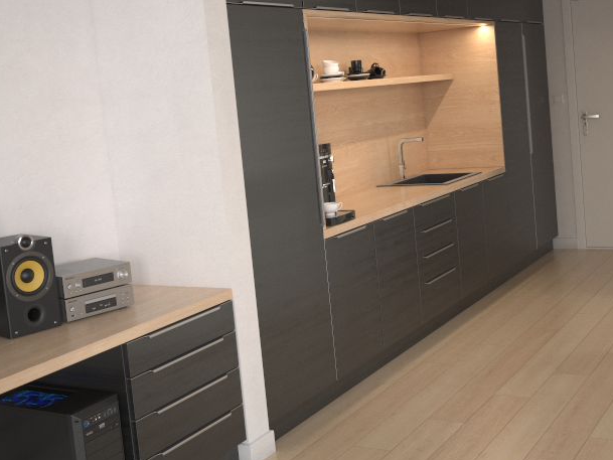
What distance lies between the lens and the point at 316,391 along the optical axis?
420 cm

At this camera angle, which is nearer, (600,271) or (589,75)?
(600,271)

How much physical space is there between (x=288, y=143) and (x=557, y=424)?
1.69 metres

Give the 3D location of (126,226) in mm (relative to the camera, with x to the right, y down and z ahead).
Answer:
(-779, -15, 3890)

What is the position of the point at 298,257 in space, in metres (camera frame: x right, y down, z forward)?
(-0.04, 0.12, 4.07)

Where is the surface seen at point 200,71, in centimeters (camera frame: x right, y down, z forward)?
(-42, -63, 353)

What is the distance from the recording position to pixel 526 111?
22.6 ft

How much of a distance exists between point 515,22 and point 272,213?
3620mm

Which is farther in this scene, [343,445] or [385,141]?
[385,141]

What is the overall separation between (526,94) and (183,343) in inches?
172

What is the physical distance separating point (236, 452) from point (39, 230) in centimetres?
121

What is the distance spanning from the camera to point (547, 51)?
7.33 metres

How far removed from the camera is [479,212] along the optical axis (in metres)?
6.00

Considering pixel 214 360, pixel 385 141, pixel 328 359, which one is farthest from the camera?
pixel 385 141

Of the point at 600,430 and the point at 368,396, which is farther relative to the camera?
the point at 368,396

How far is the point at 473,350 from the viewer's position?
500 centimetres

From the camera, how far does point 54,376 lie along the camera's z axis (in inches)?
132

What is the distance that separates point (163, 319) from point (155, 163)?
76 cm

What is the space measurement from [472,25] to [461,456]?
353 cm

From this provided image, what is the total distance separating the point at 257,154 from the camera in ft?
12.4

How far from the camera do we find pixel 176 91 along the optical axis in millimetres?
3615

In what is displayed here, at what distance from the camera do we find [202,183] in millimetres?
3629

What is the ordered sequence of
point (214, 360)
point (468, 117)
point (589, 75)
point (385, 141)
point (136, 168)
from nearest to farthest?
1. point (214, 360)
2. point (136, 168)
3. point (385, 141)
4. point (468, 117)
5. point (589, 75)
